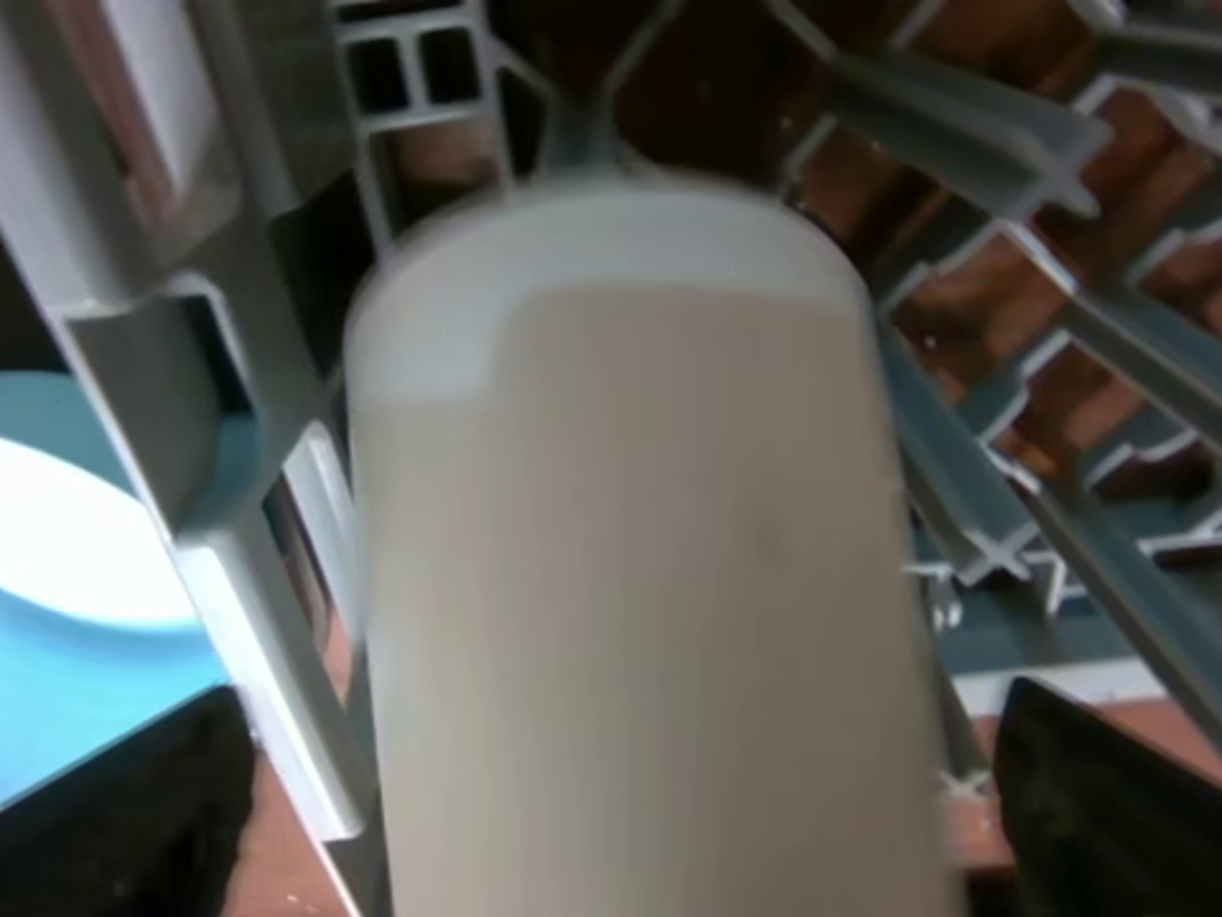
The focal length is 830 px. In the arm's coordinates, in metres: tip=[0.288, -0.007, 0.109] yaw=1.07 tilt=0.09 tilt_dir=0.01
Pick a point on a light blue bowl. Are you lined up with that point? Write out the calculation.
Light blue bowl: at (6, 638)
Where the gripper would land: (588, 361)
Error right in the image ≈ -0.164 m
Error up in the image ≈ -0.081 m
Image right, in the arm's axes = (cos(yaw), sin(yaw)) = (cos(1.07), sin(1.07)) = (0.480, 0.877)
Image up, in the arm's axes = (-sin(yaw), cos(yaw)) = (-0.877, 0.480)
Move = error right · image right + error up · image up = -0.164 · (0.480, 0.877) + (-0.081) · (-0.877, 0.480) = (-0.008, -0.183) m
Goal = tip + move = (0.288, -0.007) + (-0.008, -0.183) = (0.280, -0.190) m
Length of the move = √((-0.008)² + (-0.183)²) = 0.183 m
Lined up (within 0.02 m)? 0.183 ≥ 0.02, so no
